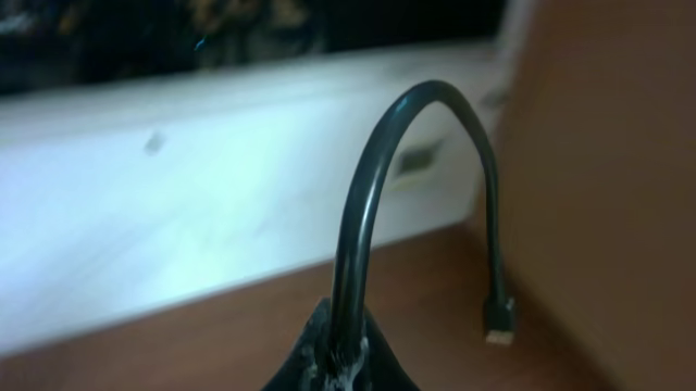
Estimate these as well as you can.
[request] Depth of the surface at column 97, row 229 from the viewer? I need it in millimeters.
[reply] 518 millimeters
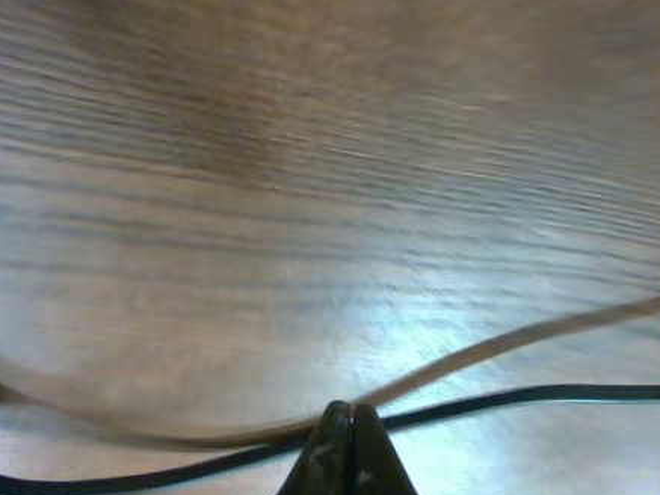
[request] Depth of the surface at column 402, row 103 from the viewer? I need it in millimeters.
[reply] 115 millimeters
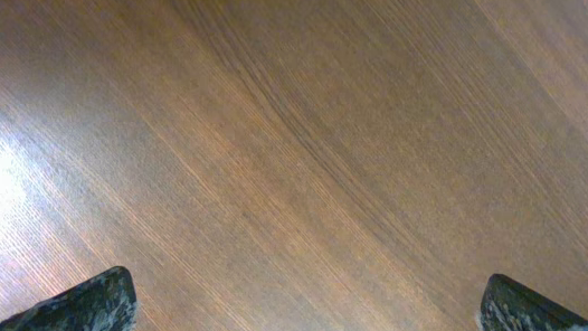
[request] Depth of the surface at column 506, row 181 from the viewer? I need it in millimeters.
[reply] 415 millimeters
